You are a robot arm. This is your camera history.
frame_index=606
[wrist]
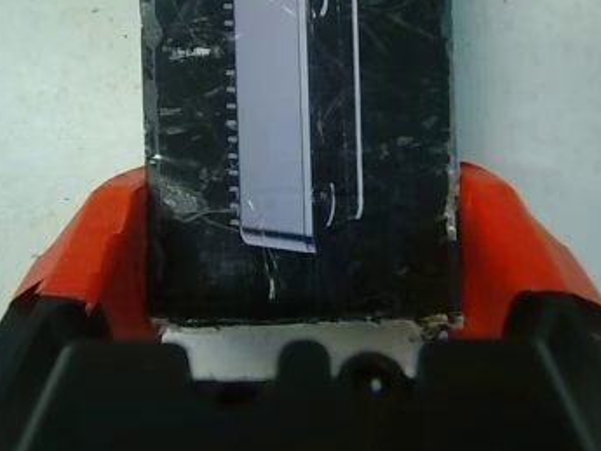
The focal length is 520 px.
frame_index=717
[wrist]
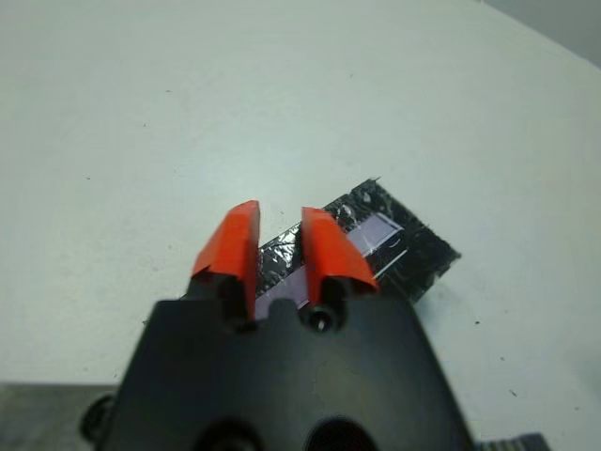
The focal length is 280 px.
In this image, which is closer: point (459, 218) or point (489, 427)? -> Point (489, 427) sits closer.
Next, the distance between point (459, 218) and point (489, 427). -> That's roughly 116 mm.
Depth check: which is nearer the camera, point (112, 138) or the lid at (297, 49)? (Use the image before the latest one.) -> The lid at (297, 49) is nearer.
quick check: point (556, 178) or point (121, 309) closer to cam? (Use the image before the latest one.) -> I'd say point (121, 309).
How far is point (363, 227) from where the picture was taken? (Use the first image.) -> 101 mm from the camera.
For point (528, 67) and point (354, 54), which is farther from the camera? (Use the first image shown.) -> Farther: point (528, 67)
